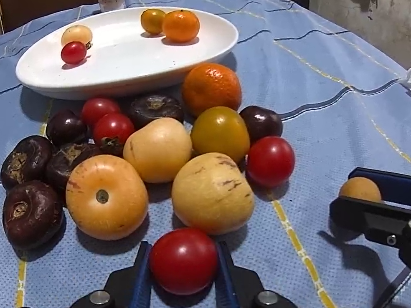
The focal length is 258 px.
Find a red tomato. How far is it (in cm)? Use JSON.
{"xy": [183, 260], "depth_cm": 10.2}
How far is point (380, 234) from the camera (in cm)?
9.0
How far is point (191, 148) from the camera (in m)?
0.146
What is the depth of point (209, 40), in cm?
27.9
